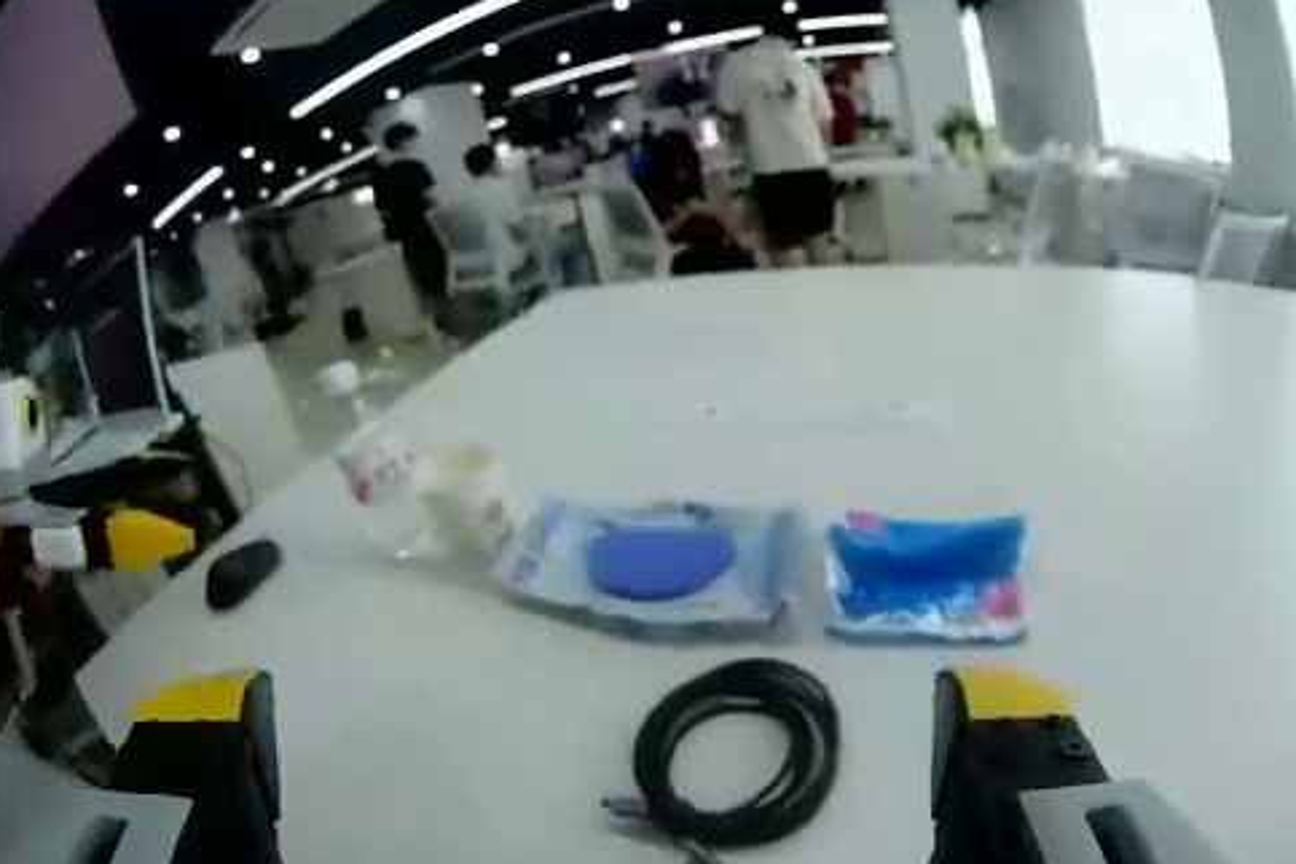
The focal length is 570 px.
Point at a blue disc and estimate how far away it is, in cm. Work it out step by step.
Location: (650, 564)
Edge pixels: (588, 564), (731, 564)
Size in pixels = 731 - 588 = 143 px
Real size ~ 10.0 cm
Depth = focal length * real size / size in pixels = 570 * 10.0 / 143 = 39.9 cm
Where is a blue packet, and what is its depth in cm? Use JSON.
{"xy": [905, 578], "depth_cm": 30.2}
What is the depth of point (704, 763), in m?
0.251
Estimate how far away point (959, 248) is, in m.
2.469
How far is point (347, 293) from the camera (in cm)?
445.3
